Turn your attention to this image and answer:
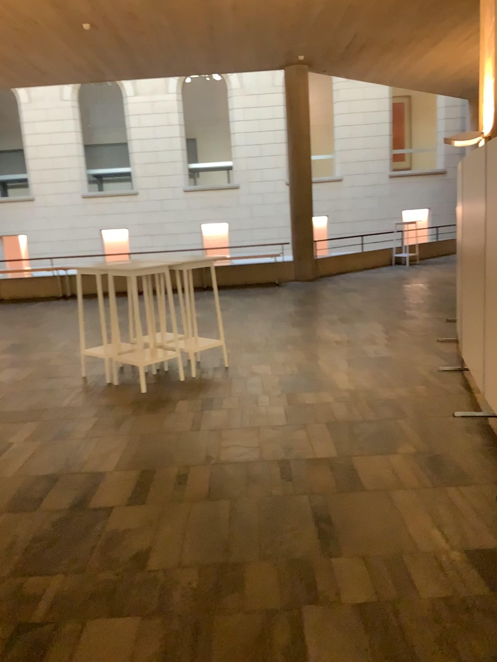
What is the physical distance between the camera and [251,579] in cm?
238

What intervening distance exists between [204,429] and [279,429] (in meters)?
0.56

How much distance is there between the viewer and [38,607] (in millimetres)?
2281

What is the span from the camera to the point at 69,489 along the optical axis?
10.8ft

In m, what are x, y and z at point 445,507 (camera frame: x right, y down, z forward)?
(1.02, 0.94, 2.85)

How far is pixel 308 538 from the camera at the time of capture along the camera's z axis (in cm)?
265

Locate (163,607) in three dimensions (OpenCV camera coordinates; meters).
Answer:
(-0.34, 1.15, 2.23)

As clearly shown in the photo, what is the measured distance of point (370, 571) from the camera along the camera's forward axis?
2.37m

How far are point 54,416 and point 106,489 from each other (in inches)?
59.5

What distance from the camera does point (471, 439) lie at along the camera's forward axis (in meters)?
3.61

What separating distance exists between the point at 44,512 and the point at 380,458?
2.01m

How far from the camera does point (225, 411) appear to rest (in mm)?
4457

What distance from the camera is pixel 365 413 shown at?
13.8 ft

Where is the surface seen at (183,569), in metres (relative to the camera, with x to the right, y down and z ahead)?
(-0.28, 1.10, 2.47)

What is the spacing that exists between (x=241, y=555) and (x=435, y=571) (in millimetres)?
850

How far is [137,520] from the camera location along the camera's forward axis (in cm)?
290

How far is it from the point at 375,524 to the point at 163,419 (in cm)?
210
